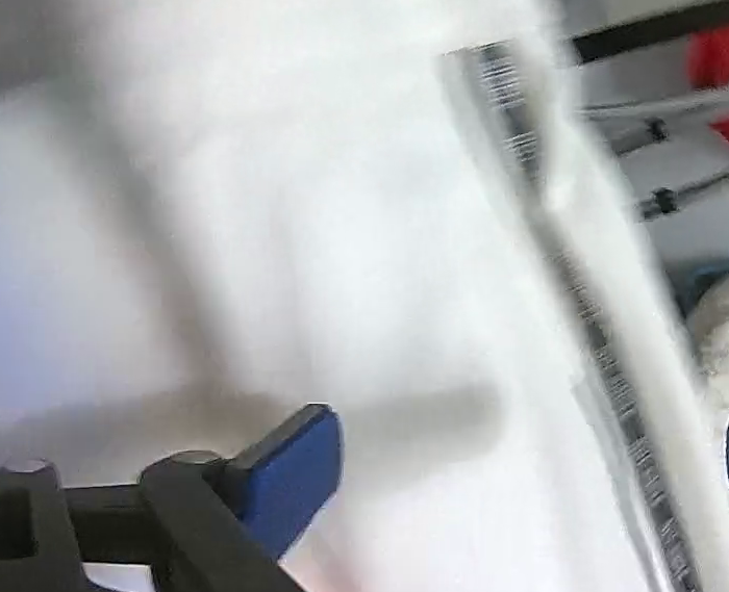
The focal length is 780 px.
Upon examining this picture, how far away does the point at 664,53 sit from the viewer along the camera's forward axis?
4.509 ft

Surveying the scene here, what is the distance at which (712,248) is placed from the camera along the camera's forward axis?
1516mm

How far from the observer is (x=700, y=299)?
1300 millimetres

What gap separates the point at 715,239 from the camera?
1.51 meters

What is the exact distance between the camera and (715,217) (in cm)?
149.7

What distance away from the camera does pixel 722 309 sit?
120.6 centimetres
